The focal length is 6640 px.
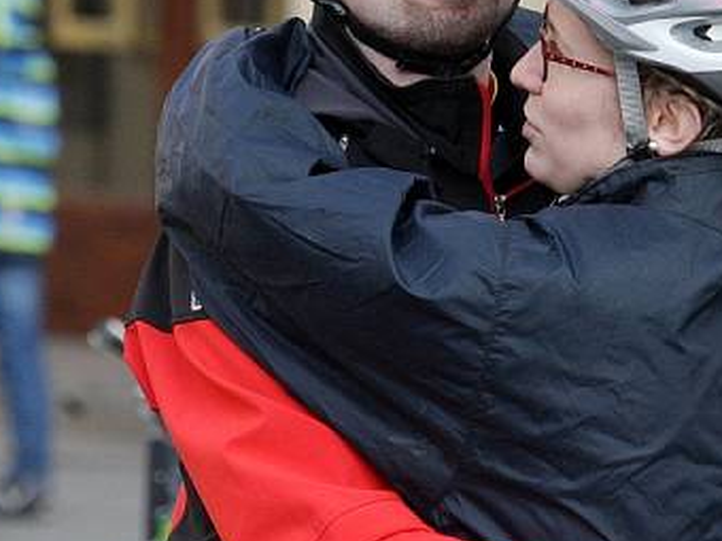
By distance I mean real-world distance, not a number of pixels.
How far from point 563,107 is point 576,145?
0.03m

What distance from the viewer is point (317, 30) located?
582 centimetres

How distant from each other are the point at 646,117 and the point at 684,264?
0.27 m

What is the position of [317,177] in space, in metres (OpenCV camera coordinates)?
(-0.03, -0.07, 5.15)

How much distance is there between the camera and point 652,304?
5052 mm

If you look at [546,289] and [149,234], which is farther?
[149,234]

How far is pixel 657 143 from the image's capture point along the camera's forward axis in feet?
17.5

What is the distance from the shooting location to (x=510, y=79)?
561cm

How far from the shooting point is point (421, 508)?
5.18 metres

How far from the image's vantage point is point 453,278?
5.03 m

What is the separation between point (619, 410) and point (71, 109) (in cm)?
1881

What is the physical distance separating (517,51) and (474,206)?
212mm

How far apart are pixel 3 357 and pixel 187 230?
13839mm

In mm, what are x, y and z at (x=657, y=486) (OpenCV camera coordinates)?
(226, 165, 5063)

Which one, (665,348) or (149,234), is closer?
(665,348)

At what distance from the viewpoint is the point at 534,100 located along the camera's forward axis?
5449mm

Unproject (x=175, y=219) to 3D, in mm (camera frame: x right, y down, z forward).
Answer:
(-148, -41, 5288)

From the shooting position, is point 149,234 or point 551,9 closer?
point 551,9

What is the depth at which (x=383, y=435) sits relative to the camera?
5144 millimetres

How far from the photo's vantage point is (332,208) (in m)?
5.08

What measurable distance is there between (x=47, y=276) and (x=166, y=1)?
1.07 metres
